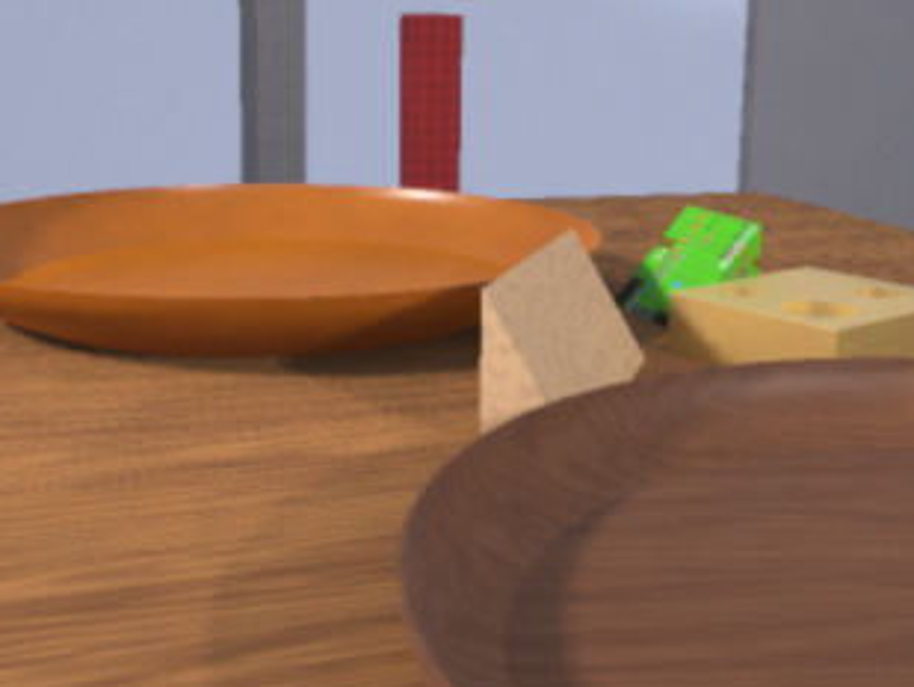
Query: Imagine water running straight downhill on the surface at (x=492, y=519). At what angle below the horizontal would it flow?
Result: roughly 38 deg
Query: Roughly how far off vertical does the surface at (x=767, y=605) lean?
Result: roughly 90 deg
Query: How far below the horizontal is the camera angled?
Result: roughly 14 deg
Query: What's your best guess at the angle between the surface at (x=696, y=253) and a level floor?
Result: roughly 48 deg
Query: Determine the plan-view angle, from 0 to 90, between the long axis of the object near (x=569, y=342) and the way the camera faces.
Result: roughly 18 deg
